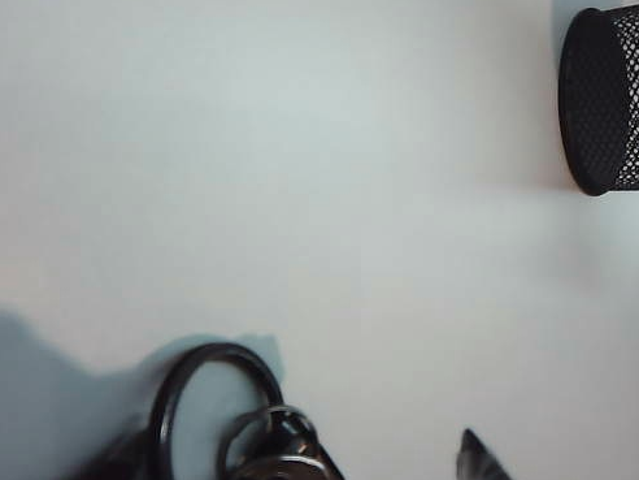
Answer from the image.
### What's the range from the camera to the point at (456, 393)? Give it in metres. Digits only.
0.183

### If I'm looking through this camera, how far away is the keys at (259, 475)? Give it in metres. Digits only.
0.118

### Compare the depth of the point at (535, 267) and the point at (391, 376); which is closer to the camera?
point at (391, 376)

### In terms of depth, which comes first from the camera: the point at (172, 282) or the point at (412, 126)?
point at (172, 282)

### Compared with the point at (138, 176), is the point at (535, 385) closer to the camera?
No.

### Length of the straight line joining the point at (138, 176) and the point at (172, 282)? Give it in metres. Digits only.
0.020

